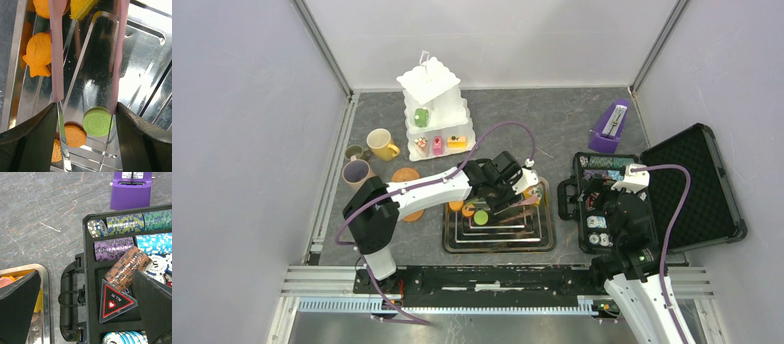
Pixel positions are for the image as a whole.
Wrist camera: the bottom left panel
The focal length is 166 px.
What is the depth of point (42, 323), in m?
0.308
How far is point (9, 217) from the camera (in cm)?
45.0
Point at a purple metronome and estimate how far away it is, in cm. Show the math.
Position in the image: (131, 186)
Edges: (112, 187), (151, 187)
Size in pixels = 151 - 112 = 39 px
Physical size ≈ 8.0 cm
Distance = focal length × physical size / size in pixels = 166 × 8.0 / 39 = 34.1 cm
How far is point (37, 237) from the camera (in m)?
0.404
